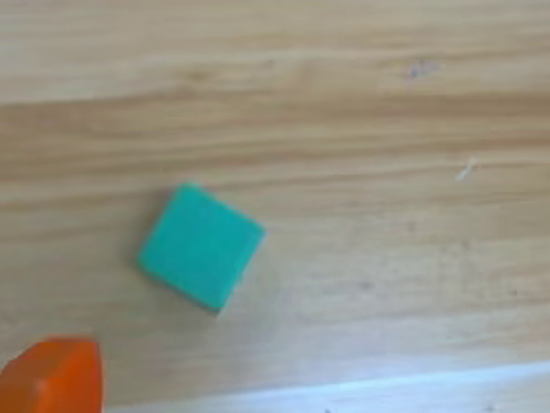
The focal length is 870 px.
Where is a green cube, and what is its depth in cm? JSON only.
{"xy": [199, 250], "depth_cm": 35.7}
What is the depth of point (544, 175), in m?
0.42
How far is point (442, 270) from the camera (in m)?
0.41
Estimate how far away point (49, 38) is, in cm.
39.3
